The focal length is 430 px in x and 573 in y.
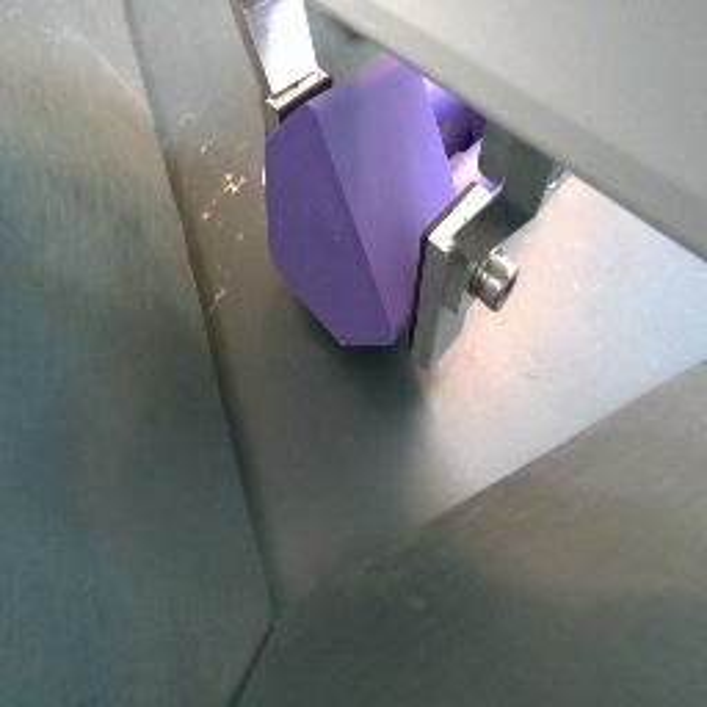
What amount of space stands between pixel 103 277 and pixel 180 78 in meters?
0.140

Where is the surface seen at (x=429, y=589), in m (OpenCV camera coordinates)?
(0.019, 0.040, 0.096)

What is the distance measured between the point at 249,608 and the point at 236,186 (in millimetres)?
135

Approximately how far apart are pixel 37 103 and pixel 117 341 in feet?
0.237

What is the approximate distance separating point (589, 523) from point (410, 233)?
7.4 centimetres

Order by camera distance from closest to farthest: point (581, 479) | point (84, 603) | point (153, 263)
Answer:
point (84, 603) → point (581, 479) → point (153, 263)

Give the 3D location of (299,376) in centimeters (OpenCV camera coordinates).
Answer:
(-1.6, 0.6, 14.8)

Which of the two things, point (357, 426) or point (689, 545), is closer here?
point (689, 545)

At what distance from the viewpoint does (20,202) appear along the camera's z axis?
110 mm

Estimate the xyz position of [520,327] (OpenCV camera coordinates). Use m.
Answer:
(0.067, -0.008, 0.165)

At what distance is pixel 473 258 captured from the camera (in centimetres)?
10.6

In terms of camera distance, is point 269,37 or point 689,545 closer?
point 689,545

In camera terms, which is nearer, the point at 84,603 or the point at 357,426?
the point at 84,603

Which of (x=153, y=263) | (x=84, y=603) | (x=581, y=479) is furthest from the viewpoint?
(x=153, y=263)

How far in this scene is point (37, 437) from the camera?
84 millimetres

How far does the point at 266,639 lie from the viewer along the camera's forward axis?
0.330 feet

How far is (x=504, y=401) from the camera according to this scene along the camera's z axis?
149 mm

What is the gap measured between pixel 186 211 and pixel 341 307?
0.085 m

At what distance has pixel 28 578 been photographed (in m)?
0.072

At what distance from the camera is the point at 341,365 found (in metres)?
0.151

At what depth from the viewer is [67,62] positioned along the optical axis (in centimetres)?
15.9

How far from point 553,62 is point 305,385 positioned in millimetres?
103

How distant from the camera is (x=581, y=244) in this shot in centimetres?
18.8
